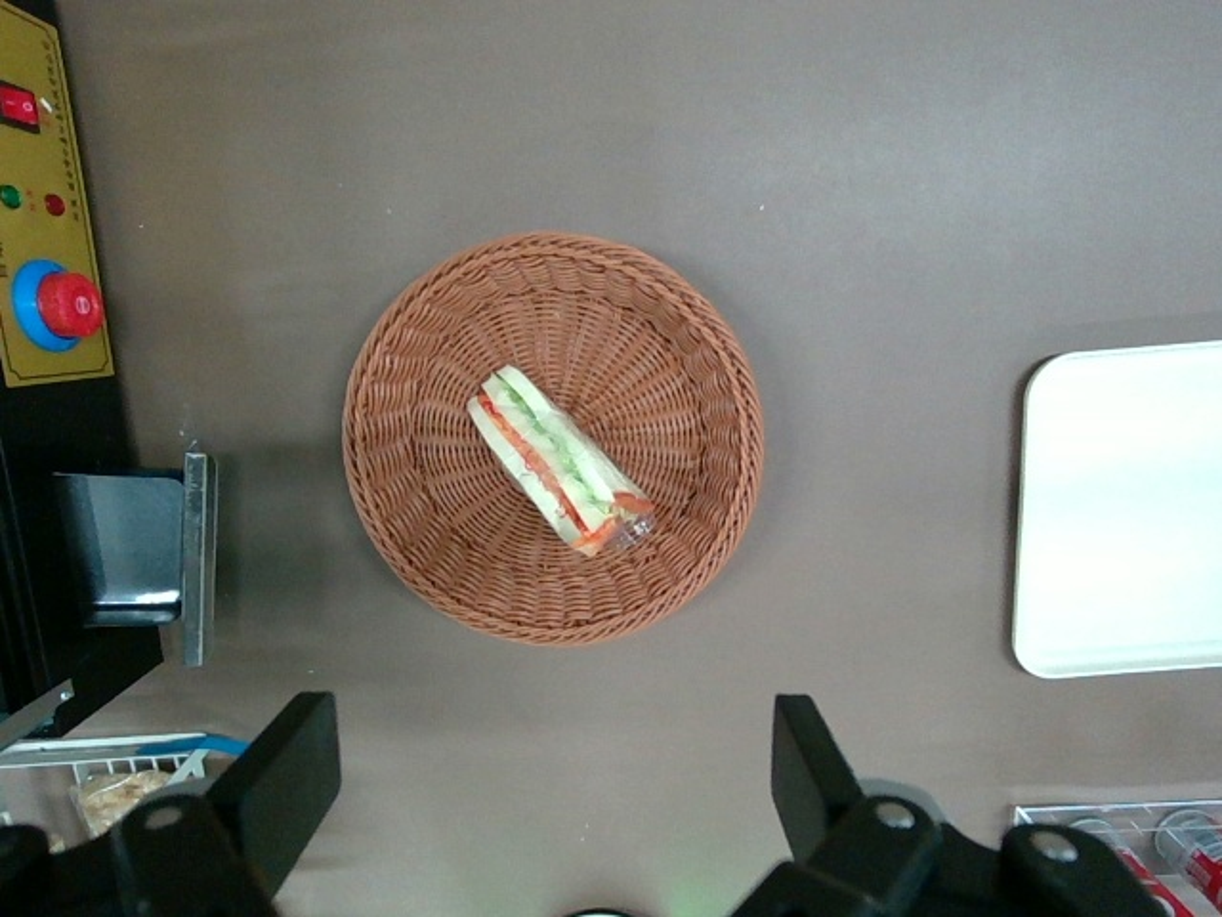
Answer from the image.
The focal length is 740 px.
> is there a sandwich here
Yes
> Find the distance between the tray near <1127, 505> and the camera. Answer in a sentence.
From where the picture was taken, the tray near <1127, 505> is about 573 millimetres away.
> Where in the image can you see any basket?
<422, 537>
